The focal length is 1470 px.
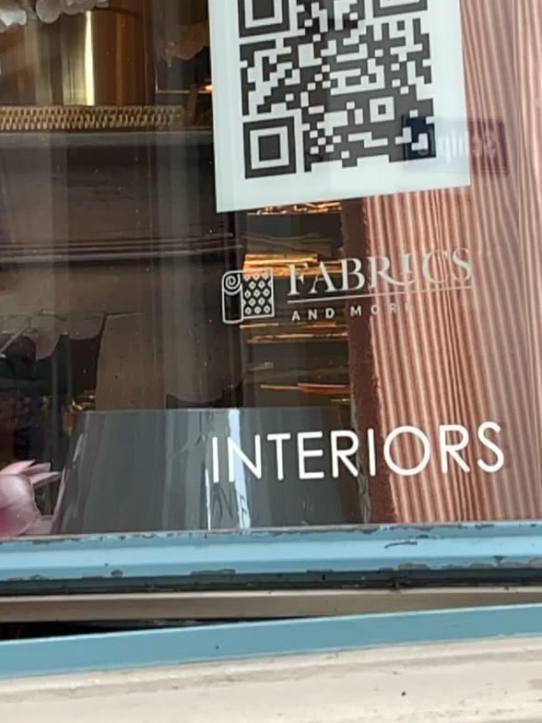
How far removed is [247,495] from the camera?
120 centimetres

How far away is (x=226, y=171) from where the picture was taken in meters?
1.16

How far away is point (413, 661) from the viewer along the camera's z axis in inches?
30.9

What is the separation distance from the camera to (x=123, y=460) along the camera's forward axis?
47.9 inches

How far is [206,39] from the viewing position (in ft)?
3.87

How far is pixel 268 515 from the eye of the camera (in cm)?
120

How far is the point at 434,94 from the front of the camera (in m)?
1.08

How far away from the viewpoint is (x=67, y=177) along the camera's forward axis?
151 centimetres
